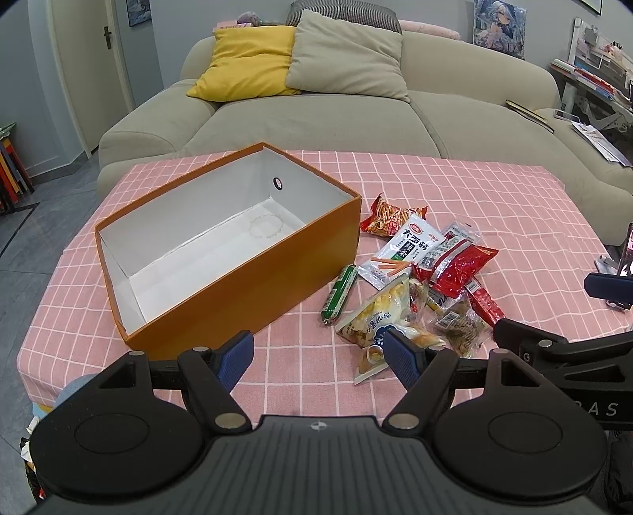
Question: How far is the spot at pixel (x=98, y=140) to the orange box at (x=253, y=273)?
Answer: 103 inches

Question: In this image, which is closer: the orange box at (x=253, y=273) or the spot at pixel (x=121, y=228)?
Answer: The orange box at (x=253, y=273)

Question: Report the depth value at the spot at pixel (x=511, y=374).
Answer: 3 inches

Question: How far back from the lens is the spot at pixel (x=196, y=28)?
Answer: 42 inches

